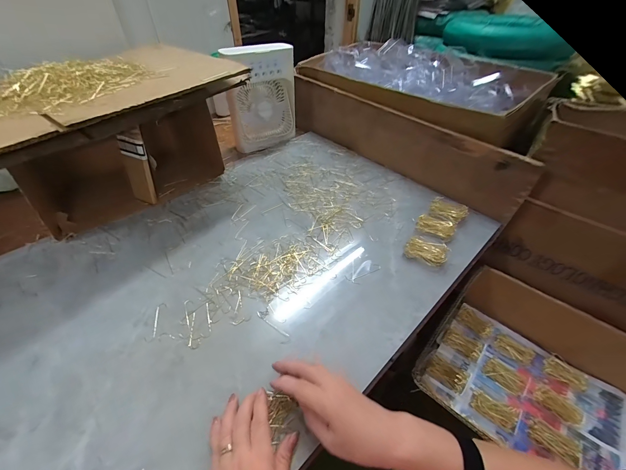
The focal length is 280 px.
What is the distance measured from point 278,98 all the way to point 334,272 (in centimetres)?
61.5

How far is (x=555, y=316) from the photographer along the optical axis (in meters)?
0.57

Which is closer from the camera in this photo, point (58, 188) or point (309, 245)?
point (309, 245)

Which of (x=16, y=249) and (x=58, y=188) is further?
(x=58, y=188)

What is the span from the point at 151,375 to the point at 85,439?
0.09 metres

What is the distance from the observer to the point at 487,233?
576mm

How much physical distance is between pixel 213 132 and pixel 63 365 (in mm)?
492

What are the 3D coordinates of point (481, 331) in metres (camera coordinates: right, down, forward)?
(0.382, 0.219, 0.626)

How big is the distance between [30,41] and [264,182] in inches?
23.44

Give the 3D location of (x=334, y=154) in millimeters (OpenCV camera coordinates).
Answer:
(63, -232, 801)

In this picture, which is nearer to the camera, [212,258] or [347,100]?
[212,258]

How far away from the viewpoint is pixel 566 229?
59.7 centimetres

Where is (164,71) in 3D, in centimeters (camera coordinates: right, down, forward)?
(-28.4, -31.0, 52.7)

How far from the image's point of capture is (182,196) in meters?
0.65

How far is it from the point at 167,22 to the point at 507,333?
1275 mm

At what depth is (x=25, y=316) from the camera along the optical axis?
16.73 inches

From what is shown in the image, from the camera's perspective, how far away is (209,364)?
0.38 metres

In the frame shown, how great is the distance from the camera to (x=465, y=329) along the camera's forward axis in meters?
0.63

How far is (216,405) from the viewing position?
34.5 centimetres

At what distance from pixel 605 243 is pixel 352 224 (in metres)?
0.51

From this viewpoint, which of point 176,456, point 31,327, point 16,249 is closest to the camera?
point 176,456

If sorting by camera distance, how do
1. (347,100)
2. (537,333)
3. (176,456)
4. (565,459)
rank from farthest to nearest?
(347,100), (537,333), (565,459), (176,456)

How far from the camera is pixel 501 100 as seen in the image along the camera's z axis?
72.3 cm
